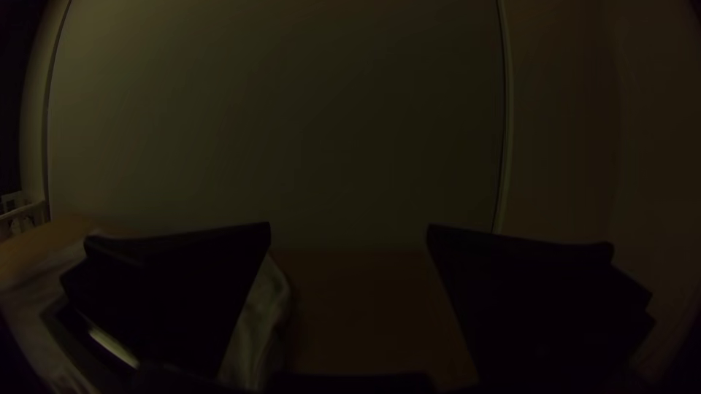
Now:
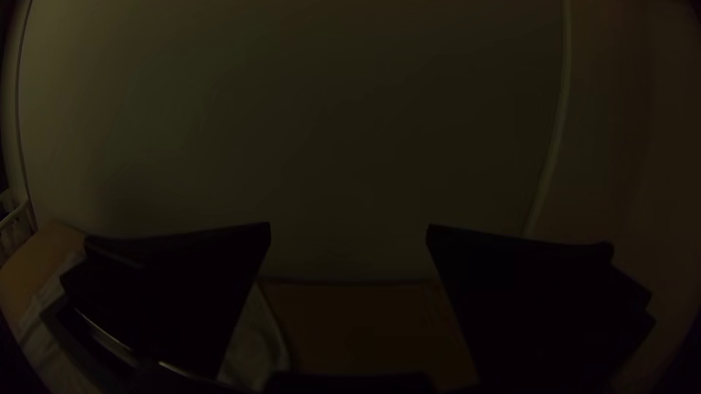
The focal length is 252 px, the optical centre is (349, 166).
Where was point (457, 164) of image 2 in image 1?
[421, 150]
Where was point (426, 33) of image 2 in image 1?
[387, 58]
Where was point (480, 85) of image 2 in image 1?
[431, 91]
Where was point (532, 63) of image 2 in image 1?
[476, 71]
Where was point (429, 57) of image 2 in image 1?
[391, 74]
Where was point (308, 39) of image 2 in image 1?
[308, 67]
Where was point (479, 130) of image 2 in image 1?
[435, 124]
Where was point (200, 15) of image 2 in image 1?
[234, 50]
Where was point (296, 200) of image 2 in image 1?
[300, 180]
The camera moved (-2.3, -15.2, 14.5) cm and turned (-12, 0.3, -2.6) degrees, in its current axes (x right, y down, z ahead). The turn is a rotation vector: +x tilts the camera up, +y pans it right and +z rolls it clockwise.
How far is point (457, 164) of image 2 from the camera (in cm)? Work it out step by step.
Same point in image 1: (421, 150)
Lens distortion: too large to triangulate
Depth ≈ 44.3 cm
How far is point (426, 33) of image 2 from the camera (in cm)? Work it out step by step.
Same point in image 1: (387, 58)
Lens distortion: too large to triangulate
Depth ≈ 36.4 cm
